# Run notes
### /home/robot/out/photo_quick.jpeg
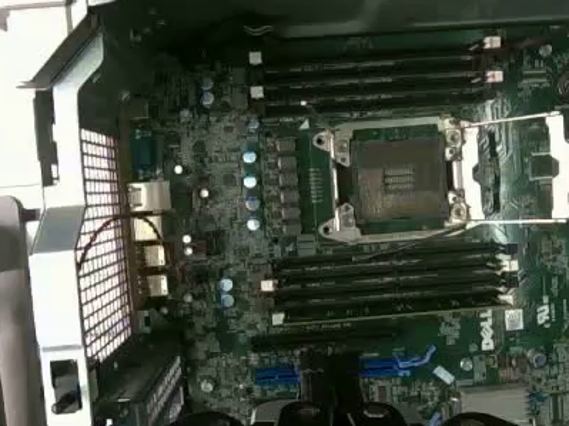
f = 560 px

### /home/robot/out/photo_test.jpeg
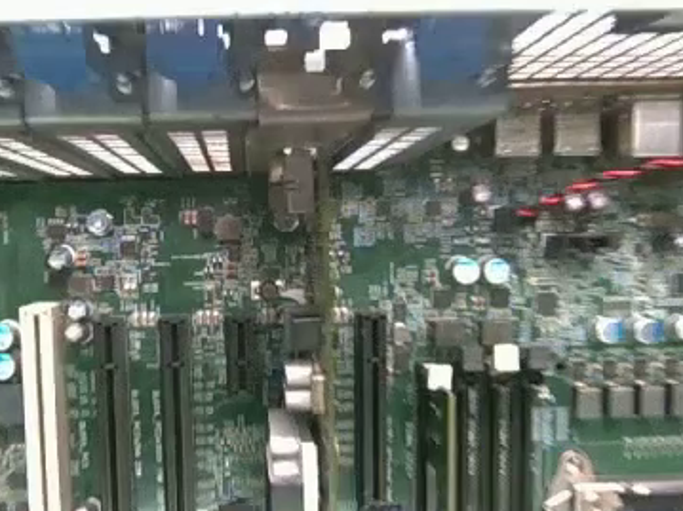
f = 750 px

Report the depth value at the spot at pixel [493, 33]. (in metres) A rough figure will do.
0.12
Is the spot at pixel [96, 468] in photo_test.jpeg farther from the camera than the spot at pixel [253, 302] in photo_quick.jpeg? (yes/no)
no
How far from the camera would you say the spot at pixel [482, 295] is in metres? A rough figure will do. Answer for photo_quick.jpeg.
0.35
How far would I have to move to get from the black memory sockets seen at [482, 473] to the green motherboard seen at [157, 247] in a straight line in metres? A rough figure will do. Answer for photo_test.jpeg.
0.13
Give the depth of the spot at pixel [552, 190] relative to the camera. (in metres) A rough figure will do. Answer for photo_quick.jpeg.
0.32
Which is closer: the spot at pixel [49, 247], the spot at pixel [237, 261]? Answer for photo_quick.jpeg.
spot at pixel [49, 247]
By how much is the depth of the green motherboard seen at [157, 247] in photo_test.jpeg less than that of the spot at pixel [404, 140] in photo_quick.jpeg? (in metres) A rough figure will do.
0.12
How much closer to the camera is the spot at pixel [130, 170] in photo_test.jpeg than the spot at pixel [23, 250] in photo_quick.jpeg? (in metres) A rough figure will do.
0.16
